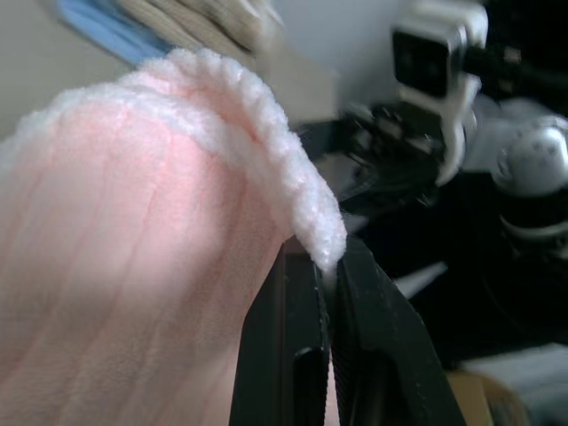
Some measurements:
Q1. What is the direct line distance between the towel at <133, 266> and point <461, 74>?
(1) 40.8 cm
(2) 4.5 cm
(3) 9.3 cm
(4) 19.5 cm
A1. 4

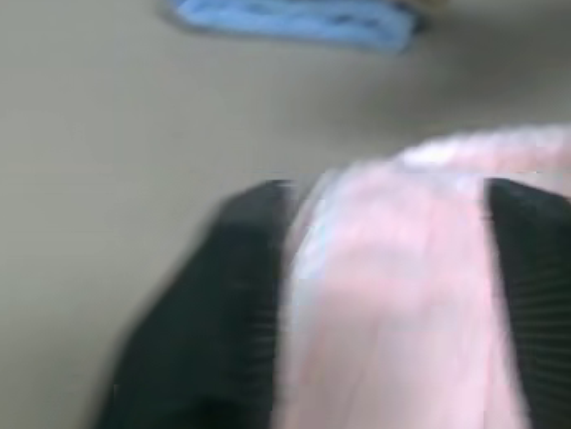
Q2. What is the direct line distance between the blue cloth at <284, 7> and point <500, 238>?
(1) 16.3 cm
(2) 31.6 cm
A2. 2

